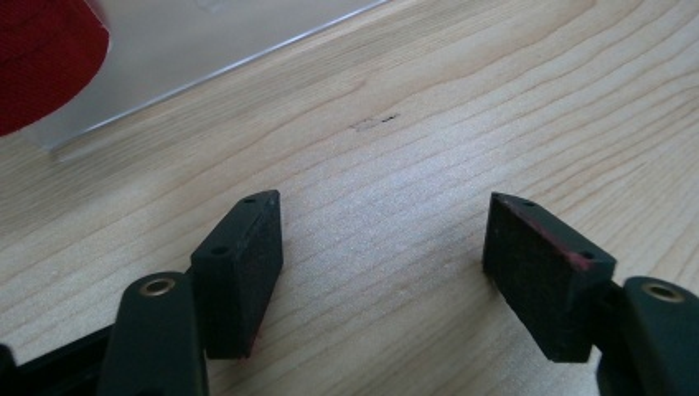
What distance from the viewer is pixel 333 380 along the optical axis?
0.369 ft

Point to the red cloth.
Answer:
[38, 56]

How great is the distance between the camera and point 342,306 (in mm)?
123

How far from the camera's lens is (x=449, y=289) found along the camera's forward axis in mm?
128

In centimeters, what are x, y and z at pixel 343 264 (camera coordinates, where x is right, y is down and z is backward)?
(-0.2, 2.4, -12.9)

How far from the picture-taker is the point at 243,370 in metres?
0.104

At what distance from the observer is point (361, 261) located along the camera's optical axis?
0.130m

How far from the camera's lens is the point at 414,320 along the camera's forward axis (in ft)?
0.405

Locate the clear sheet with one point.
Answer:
[205, 42]

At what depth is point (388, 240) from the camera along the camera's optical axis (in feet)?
0.438

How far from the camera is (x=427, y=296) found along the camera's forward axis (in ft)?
0.417

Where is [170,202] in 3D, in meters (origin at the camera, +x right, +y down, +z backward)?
(-0.065, 0.001, -0.130)
